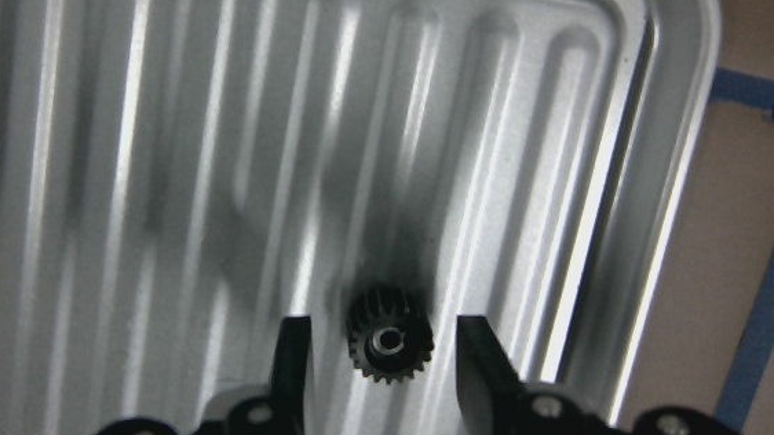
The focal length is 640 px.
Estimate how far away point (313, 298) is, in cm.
16.6
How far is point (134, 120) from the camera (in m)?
0.16
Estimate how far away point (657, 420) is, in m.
0.11
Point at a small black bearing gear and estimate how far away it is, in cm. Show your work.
Pixel: (386, 325)
Endpoints: (385, 287), (394, 380)
Size in the image = √((394 − 385)² + (380 − 287)²) = 93 px
True size ≈ 2.2 cm
Distance from the camera = focal length × true size / size in the image = 640 × 2.2 / 93 = 15.1 cm
